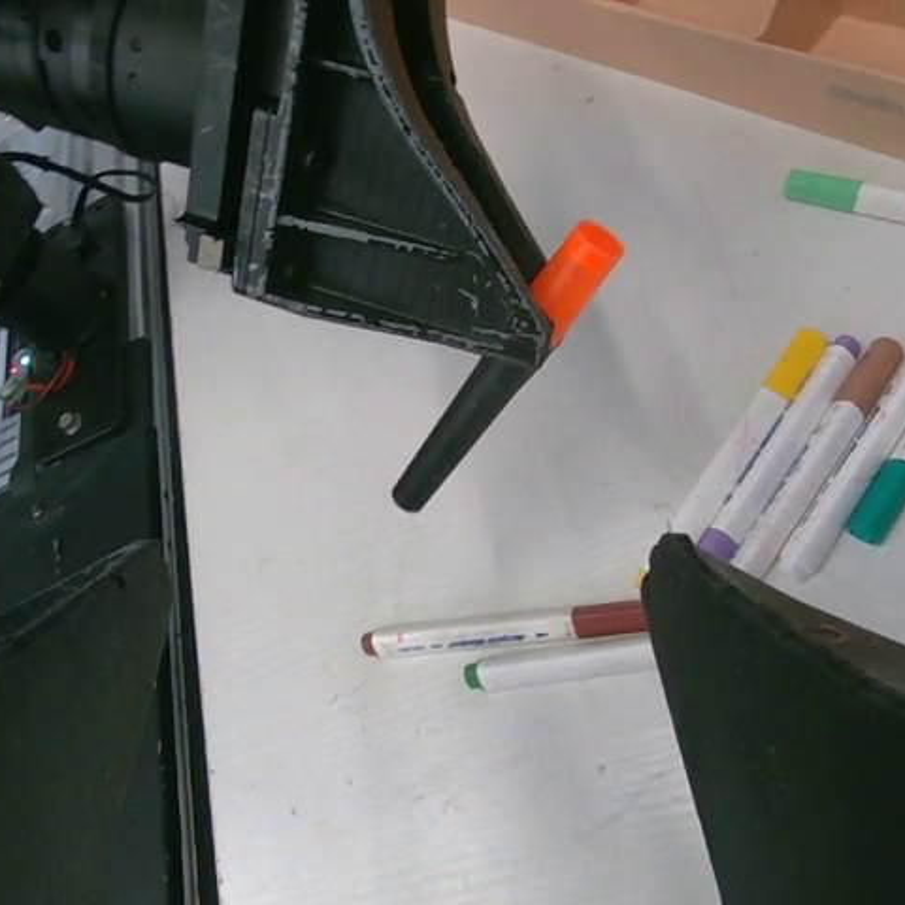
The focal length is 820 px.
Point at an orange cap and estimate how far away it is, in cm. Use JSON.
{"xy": [575, 272], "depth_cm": 21.7}
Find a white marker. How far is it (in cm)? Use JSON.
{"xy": [815, 536], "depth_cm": 28.8}
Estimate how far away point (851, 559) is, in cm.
29.0
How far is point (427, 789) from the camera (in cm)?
32.2
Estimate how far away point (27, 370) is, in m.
0.525
